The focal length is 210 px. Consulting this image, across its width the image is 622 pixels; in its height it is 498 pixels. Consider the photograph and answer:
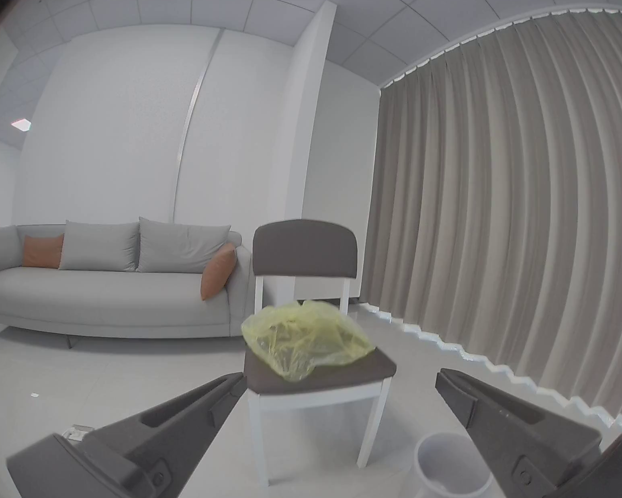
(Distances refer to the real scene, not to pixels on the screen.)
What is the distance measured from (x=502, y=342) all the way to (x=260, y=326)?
5.118 feet

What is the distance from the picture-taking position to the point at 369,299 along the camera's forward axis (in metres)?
2.397

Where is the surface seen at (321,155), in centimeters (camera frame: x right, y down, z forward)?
(10.0, -102.6, 220.9)

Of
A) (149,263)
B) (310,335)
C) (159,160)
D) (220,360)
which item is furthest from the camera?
(159,160)

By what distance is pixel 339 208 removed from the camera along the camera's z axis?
2334 millimetres

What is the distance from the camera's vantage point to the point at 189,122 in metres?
1.654

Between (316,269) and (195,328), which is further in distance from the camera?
(195,328)

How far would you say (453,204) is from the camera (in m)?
1.522

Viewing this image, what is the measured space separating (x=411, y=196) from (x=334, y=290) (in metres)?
1.314

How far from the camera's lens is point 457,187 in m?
1.501

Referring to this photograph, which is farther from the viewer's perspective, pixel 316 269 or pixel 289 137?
pixel 289 137

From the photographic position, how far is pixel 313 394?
412 mm

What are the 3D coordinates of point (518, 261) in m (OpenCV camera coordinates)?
(1.347, 0.041, 0.966)

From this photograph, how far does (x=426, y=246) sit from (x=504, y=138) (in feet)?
3.713

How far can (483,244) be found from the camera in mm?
1245

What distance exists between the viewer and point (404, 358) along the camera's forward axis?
1230 millimetres

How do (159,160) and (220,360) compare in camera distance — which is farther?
(159,160)

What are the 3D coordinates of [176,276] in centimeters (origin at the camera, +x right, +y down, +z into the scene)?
(-92.9, 16.7, 130.8)

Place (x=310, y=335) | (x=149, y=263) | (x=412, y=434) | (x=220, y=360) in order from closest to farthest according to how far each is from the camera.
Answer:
(x=310, y=335)
(x=412, y=434)
(x=220, y=360)
(x=149, y=263)

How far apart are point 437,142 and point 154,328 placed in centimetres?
264.3

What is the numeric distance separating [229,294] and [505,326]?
5.961 ft

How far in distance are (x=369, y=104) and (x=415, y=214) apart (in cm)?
169.8

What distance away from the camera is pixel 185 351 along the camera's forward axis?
3.683 ft
